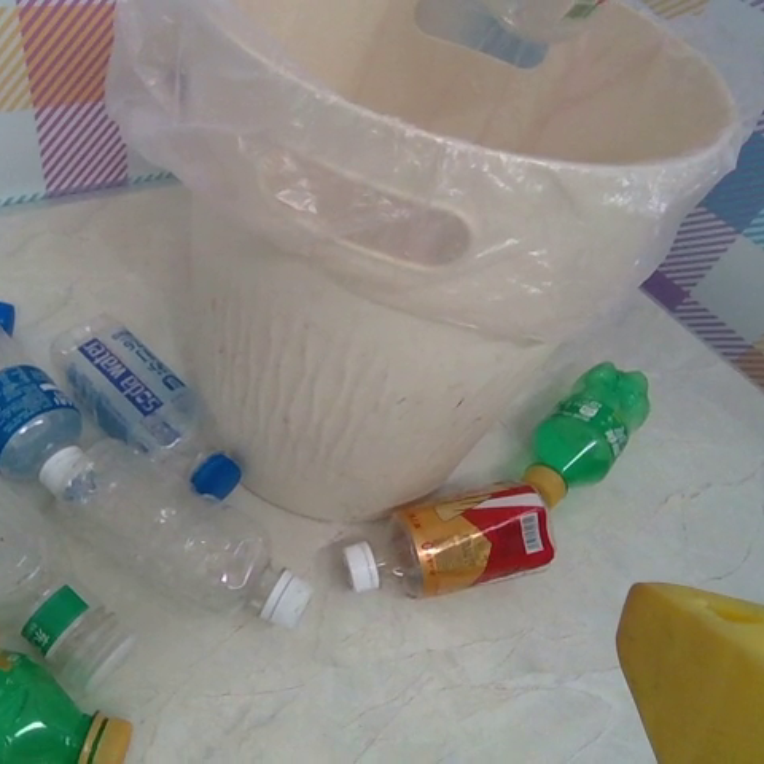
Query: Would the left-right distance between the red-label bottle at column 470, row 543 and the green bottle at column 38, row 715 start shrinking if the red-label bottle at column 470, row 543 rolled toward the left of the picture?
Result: Yes
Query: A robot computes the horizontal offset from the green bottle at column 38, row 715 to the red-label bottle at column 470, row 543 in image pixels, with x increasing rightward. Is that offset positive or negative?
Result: Positive
